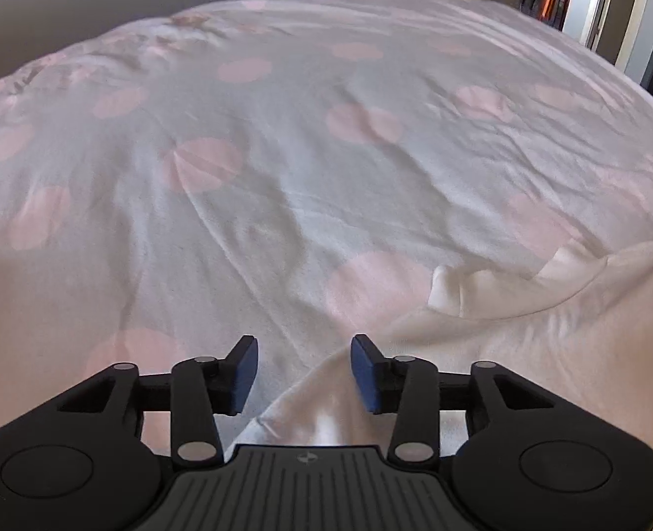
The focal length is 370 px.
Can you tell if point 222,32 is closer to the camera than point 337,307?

no

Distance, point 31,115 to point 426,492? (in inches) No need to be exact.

around 22 inches

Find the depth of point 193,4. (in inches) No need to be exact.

around 42 inches

